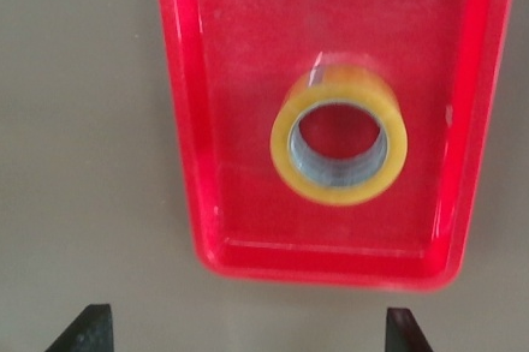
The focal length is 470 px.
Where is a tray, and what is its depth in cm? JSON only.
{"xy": [257, 16], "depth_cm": 39.3}
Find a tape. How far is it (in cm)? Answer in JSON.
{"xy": [284, 148], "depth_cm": 39.1}
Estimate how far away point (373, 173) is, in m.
0.394
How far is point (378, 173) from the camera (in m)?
0.389
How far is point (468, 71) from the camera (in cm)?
37.8
